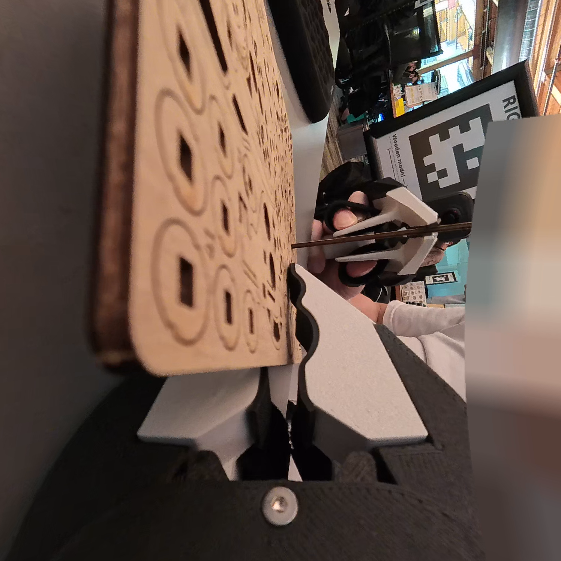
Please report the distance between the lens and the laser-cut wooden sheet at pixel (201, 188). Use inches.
2.1 inches
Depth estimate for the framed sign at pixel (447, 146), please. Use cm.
64.5 centimetres
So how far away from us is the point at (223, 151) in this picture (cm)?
6.6 centimetres
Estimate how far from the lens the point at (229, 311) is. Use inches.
2.3 inches
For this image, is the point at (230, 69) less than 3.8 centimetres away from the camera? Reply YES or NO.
NO
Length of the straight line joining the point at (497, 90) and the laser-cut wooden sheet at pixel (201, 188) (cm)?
78.5 centimetres
